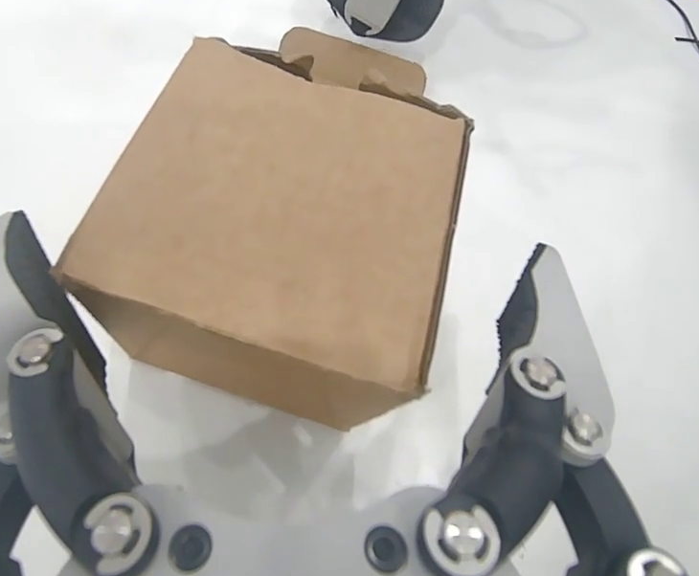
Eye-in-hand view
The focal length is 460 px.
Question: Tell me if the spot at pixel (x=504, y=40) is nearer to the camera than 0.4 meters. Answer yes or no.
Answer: yes

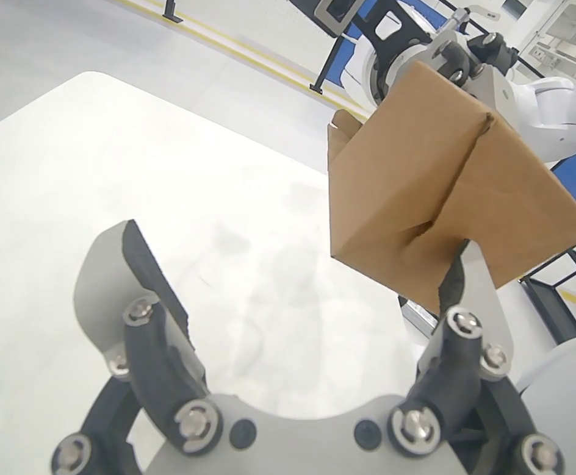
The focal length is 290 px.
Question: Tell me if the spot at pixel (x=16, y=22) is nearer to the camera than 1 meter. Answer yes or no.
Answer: no

